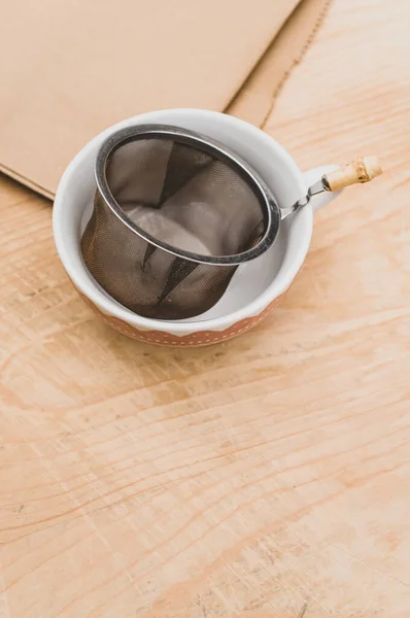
camera range to the cup rim seen at (168, 324) (inches)	12
grip width for the white ceramic cup seen at (246, 278) (inches)	4
breadth of the cup rim seen at (168, 324) (inches)	3
the wooden handle tip seen at (353, 173) range from camera (inches)	12
